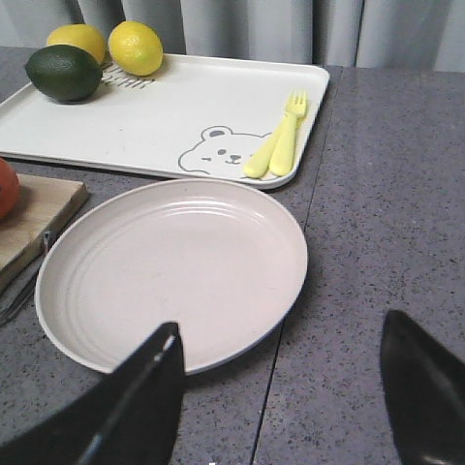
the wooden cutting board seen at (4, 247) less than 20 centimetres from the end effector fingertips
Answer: no
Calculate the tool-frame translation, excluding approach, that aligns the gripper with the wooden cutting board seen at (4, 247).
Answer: 22.1 centimetres left / 8.3 centimetres down
